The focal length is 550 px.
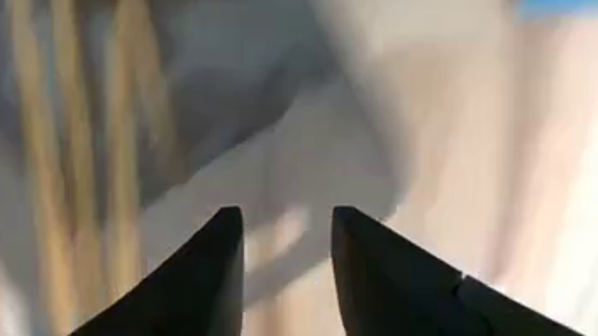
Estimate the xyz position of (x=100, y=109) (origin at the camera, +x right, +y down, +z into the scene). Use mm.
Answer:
(-81, -24, 215)

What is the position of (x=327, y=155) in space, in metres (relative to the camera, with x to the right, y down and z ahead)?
(0.013, -0.006, 0.259)

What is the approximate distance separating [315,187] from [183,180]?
2.51 inches

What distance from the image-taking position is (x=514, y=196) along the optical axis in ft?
1.008

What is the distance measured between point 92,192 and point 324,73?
0.113m

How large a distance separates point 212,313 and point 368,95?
0.645ft

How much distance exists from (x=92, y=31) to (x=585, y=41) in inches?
8.96

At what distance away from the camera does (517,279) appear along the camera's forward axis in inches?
13.40

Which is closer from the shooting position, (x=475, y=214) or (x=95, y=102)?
(x=95, y=102)

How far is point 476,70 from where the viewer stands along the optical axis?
10.28 inches

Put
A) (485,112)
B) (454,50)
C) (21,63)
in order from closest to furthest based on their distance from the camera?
(21,63), (454,50), (485,112)

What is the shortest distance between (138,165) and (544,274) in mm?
251

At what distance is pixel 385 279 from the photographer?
0.081 metres

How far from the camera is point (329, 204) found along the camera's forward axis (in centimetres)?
27.3

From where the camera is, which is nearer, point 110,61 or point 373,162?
point 110,61

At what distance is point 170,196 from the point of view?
0.798ft

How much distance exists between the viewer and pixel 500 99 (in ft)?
0.897

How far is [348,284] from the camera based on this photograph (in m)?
0.099

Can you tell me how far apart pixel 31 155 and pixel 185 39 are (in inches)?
3.13

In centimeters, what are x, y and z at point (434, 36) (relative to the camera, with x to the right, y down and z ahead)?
(5.9, -5.8, 24.6)

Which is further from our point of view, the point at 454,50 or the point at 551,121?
the point at 551,121

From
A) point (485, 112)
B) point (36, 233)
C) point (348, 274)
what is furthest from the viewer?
point (485, 112)

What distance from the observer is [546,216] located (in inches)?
12.69
